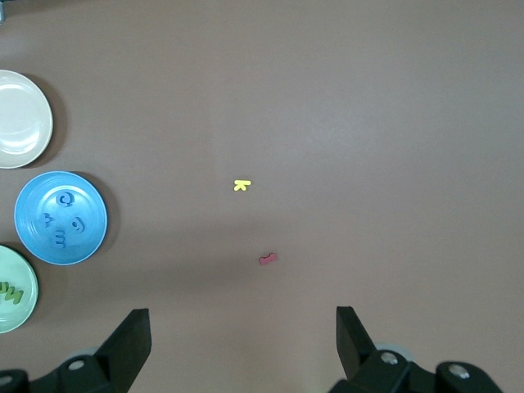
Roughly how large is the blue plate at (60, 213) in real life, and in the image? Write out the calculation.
Actual span ~ 19.8 cm
Opposite edges: (60, 171), (60, 264)
Apparent span = 264 - 171 = 93 px
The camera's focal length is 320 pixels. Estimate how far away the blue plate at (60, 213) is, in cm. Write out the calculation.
Distance from the camera = focal length * actual span / apparent span = 320 * 19.8 / 93 = 68.1 cm
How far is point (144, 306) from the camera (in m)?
0.69
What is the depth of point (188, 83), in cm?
64.7
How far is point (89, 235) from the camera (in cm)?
67.5
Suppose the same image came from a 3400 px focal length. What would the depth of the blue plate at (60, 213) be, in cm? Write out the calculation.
Distance from the camera = focal length * actual span / apparent span = 3400 * 19.8 / 93 = 723.9 cm
